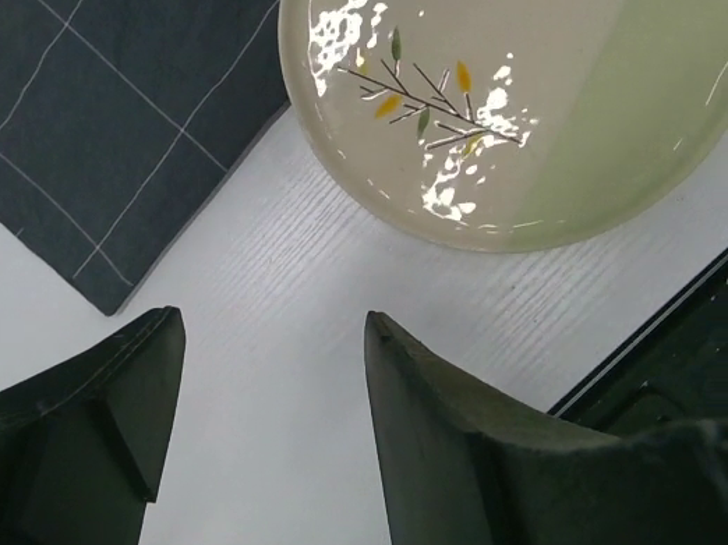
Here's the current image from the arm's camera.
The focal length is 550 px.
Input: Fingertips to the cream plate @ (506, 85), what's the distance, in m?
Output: Around 0.188 metres
